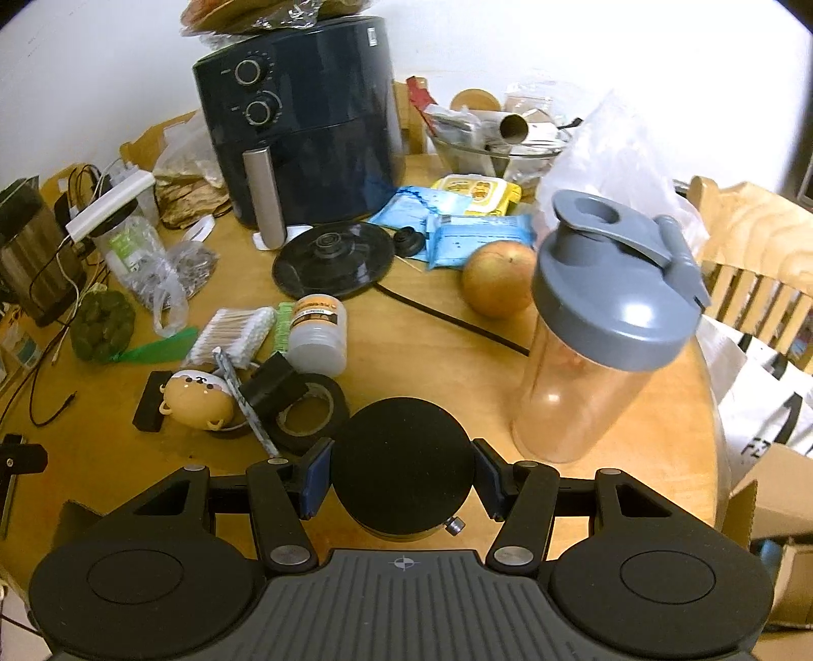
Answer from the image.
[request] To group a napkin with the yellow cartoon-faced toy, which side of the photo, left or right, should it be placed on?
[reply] Left
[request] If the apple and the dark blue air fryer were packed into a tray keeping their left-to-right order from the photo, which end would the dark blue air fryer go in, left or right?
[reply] Left
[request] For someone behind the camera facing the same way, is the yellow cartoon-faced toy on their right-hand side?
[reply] No
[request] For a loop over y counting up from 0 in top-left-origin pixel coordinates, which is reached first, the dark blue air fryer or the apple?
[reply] The dark blue air fryer
